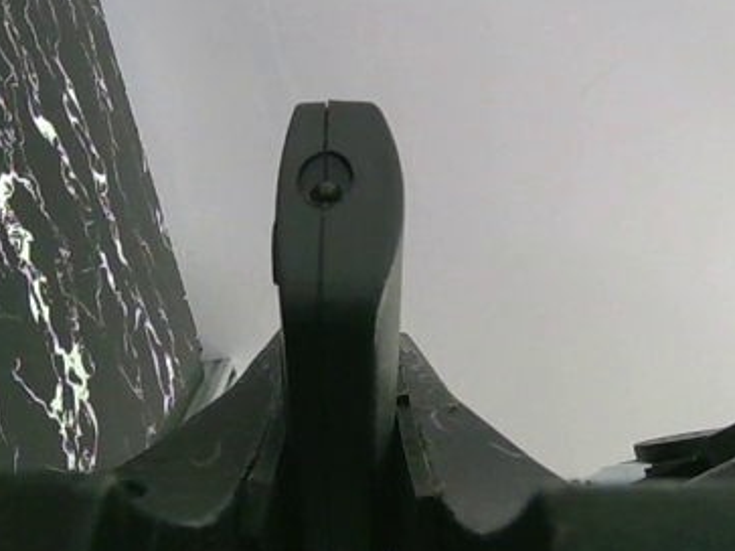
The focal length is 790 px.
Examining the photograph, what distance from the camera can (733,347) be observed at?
808mm

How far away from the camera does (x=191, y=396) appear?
0.686m

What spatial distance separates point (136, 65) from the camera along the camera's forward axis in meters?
0.709

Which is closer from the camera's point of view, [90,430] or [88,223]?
[90,430]

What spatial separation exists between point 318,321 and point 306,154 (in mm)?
18

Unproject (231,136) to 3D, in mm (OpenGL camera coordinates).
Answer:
(-129, 132, -745)

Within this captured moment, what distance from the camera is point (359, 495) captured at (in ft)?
0.299

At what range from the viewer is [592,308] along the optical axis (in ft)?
2.610

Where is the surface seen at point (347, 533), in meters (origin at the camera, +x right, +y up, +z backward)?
(-0.002, -0.031, -0.095)

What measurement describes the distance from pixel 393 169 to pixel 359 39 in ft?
2.191

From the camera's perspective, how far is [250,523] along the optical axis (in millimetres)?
76

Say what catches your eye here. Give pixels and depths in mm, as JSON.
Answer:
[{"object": "black remote control", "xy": [339, 238], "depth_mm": 78}]

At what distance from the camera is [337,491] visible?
0.091 metres

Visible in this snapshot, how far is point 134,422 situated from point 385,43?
401mm

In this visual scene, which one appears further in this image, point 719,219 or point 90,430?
point 719,219

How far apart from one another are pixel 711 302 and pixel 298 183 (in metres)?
0.793

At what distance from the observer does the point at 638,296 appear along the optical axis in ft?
2.597

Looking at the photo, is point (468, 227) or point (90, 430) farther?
point (468, 227)
